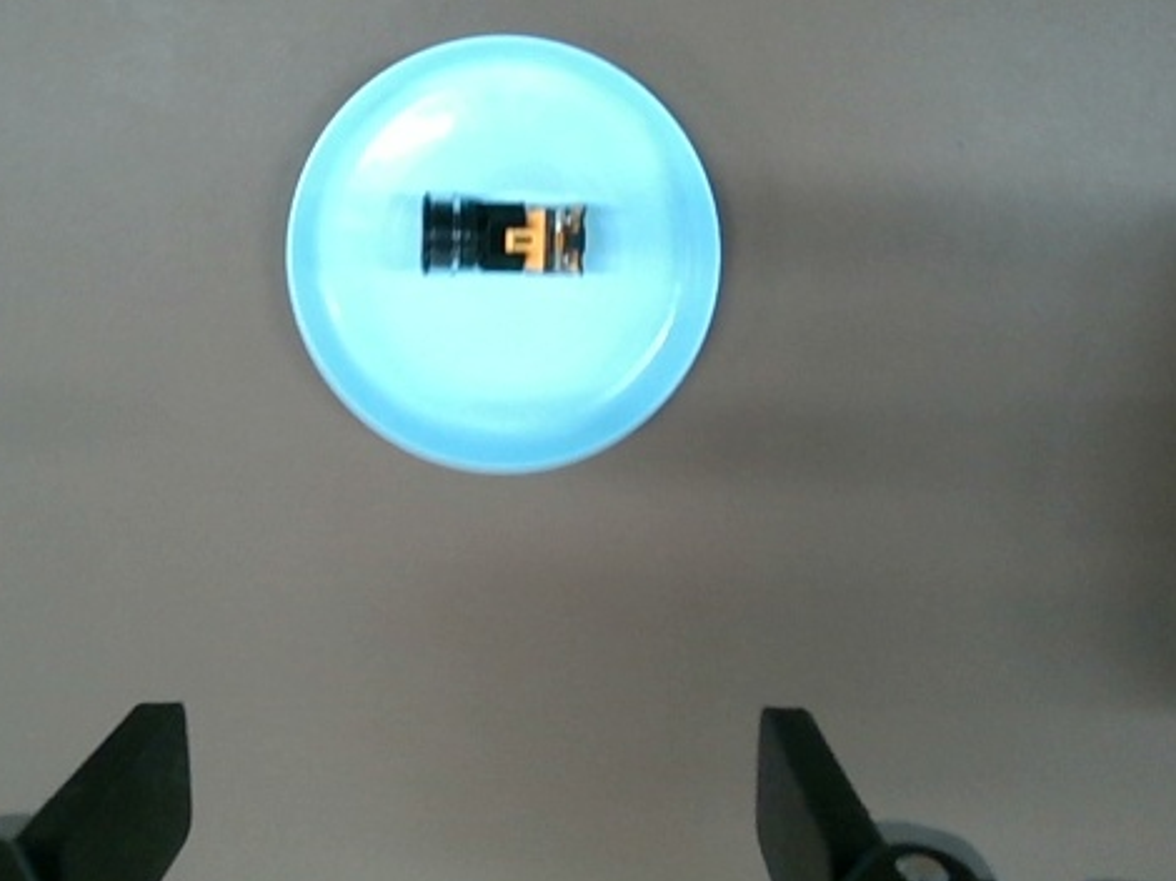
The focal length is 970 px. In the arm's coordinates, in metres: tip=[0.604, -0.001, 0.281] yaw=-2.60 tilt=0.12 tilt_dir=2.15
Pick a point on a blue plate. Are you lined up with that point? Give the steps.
Blue plate: pixel (484, 371)
Spot straight below the gripper: (507, 403)
Offset right in the picture ≈ -0.010 m
Offset up in the picture ≈ 0.016 m
Picture right, in the arm's axes = (cos(yaw), sin(yaw)) = (cos(-2.60), sin(-2.60)) = (-0.857, -0.516)
Picture up, in the arm's axes = (-sin(yaw), cos(yaw)) = (0.516, -0.857)
Move = offset right × picture right + offset up × picture up = -0.010 × (-0.857, -0.516) + 0.016 × (0.516, -0.857) = (0.017, -0.009) m
Goal = tip + move = (0.604, -0.001) + (0.017, -0.009) = (0.621, -0.010) m
Distance to move = √(0.017² + (-0.009)²) = 0.019 m
Lined up (within 0.02 m)? 0.019 < 0.02, so yes
